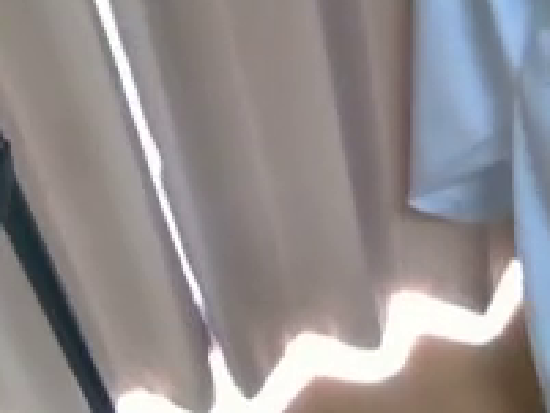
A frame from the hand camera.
Judge whether the spot at pixel <296, 42> lies more than 40 cm away from the camera. -> Yep
quick check: the spot at pixel <108, 118> or the spot at pixel <190, 345> closer to cam? -> The spot at pixel <108, 118>
How far does the spot at pixel <474, 392> lie from the point of view of this shot? No need to be exact. -> 120 cm
the depth at the spot at pixel <203, 285>? No need to be exact. -> 103 cm
Length of the straight line joining the spot at pixel <474, 392> and the spot at pixel <12, 31>? No need to be exact. -> 77 cm
The spot at pixel <12, 31> is less than 36 cm from camera, true? -> Nope
